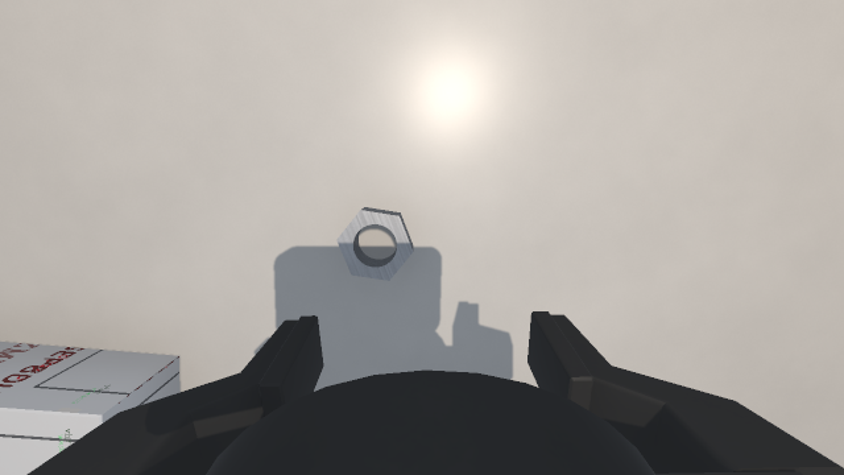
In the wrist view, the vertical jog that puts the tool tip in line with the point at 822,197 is 0.021 m up.
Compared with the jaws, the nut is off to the left.
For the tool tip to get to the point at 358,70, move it 0.032 m to the left, 0.083 m up and 0.102 m forward.
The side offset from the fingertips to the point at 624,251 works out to 0.108 m to the right.
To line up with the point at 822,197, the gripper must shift right.
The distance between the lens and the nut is 0.178 m.
